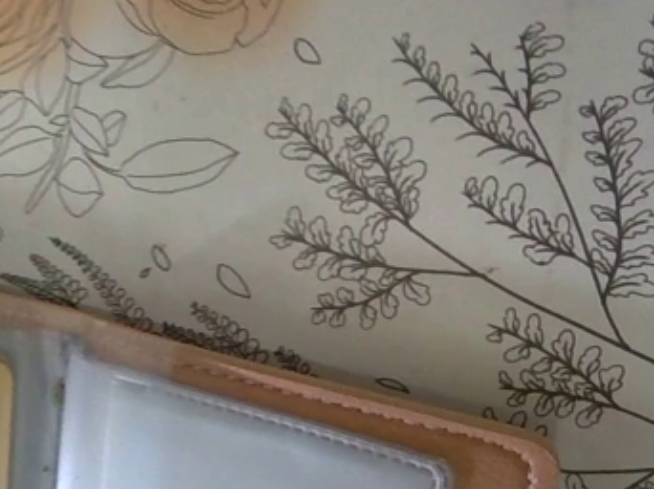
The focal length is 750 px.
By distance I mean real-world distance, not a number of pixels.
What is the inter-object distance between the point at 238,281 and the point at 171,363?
0.02m

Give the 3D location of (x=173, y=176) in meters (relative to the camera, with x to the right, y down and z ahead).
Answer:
(-0.025, -0.011, 0.118)

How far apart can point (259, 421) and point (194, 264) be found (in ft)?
0.09

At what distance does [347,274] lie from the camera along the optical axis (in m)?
0.11

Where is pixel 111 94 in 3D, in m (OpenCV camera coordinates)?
(-0.035, -0.024, 0.119)

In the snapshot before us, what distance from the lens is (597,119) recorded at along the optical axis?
10.1 cm

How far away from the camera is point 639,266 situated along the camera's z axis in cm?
10.2

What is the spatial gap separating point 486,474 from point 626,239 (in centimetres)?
3.7

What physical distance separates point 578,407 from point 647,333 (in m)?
0.01

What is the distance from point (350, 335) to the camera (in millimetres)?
114

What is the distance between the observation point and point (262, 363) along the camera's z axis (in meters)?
0.12

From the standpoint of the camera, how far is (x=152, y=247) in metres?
0.12

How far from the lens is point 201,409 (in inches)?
4.51

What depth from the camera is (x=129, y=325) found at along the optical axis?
4.89 inches

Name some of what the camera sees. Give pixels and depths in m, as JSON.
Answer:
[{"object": "card holder", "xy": [261, 449], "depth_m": 0.114}]
